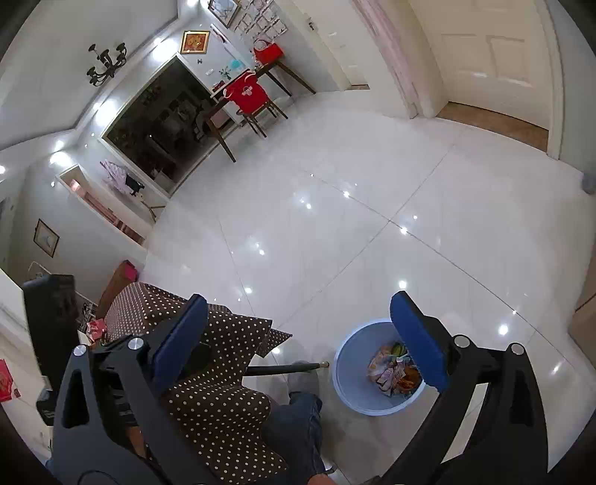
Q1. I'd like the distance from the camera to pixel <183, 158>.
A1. Around 458.8 cm.

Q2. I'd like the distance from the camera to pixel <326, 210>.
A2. Around 127.9 cm.

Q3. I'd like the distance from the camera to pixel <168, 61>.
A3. Around 294.4 cm.

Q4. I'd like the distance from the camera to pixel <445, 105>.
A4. Around 116.5 cm.

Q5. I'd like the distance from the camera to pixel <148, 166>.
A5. Around 425.6 cm.

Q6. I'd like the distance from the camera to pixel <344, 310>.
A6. Around 87.1 cm.

